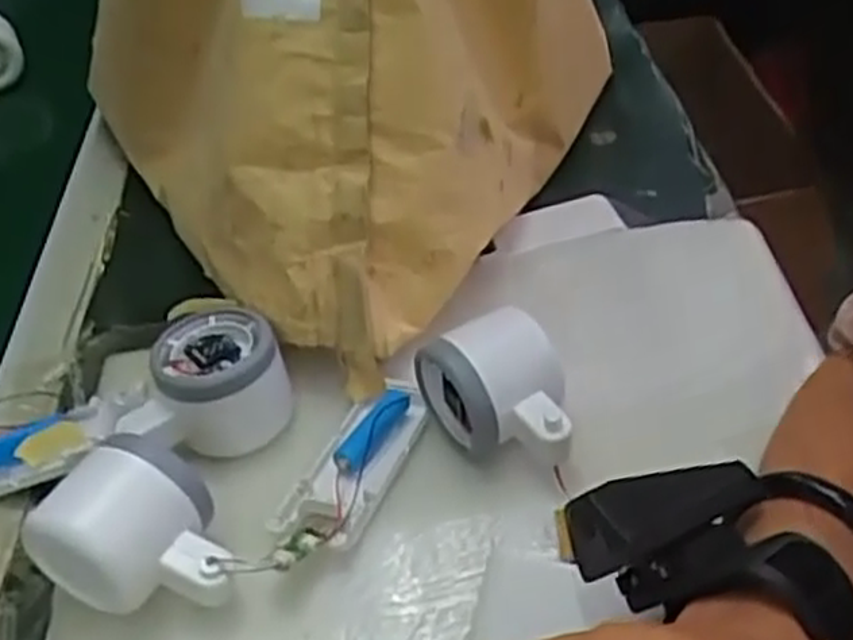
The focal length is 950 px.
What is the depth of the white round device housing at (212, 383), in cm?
47.4
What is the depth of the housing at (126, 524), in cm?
39.7
